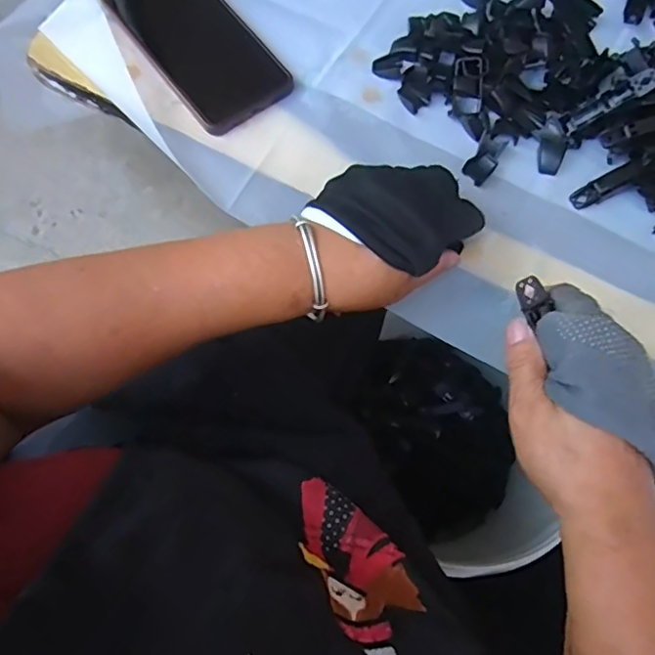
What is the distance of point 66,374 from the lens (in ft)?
1.020

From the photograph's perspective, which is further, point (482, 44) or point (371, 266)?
point (482, 44)

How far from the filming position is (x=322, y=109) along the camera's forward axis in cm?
43.6

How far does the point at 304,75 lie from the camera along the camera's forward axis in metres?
0.447

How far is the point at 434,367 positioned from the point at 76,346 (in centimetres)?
52.9

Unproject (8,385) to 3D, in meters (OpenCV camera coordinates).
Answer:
(-0.164, 0.030, 0.301)

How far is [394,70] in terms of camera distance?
0.449 meters

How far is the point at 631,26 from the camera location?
466 mm

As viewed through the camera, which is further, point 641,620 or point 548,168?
point 548,168

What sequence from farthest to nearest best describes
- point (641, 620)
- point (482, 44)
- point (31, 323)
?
point (482, 44) > point (31, 323) > point (641, 620)

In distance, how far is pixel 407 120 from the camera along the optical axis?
43.5 cm

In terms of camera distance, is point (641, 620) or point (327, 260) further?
point (327, 260)

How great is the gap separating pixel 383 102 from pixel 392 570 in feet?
1.072

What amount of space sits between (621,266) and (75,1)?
46.1 centimetres

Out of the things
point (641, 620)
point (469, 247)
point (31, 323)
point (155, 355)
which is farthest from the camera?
point (469, 247)

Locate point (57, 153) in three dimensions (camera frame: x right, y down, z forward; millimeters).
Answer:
(-419, -269, 909)

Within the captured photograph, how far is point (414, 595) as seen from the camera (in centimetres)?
28.1

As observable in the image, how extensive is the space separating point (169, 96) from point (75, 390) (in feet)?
0.802

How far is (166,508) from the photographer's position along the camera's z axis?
0.759ft

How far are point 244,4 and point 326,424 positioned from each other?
1.113 ft

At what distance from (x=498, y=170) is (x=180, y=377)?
0.273 meters

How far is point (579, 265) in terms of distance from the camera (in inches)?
15.98

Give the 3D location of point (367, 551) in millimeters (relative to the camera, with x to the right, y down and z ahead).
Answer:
(20, 112, 294)
